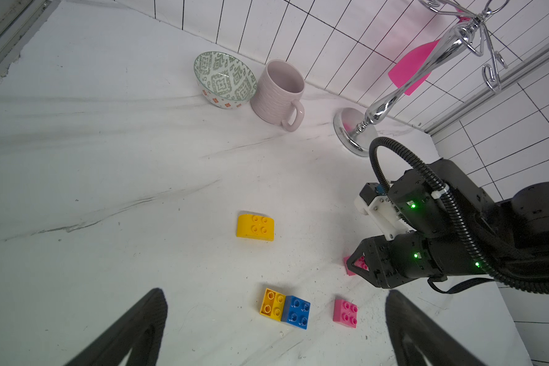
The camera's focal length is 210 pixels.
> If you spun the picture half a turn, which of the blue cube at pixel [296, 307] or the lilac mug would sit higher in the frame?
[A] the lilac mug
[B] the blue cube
[B]
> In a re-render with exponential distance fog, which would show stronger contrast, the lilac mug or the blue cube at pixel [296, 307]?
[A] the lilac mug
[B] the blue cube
[B]
